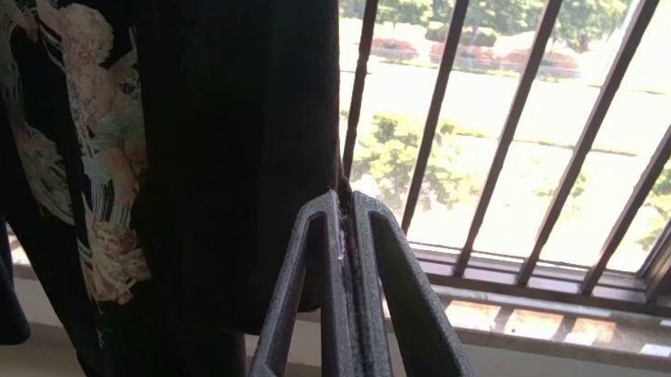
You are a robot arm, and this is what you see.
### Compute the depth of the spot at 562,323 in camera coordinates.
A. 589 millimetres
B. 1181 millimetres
B.

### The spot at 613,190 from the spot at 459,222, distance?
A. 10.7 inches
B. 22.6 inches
A.

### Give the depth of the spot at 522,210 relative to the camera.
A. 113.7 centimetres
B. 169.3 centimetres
A.

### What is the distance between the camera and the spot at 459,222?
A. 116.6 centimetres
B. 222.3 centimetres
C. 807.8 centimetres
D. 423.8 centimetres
A.

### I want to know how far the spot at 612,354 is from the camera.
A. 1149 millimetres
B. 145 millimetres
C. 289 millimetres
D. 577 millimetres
A.

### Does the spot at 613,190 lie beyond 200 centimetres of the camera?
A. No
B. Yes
A.

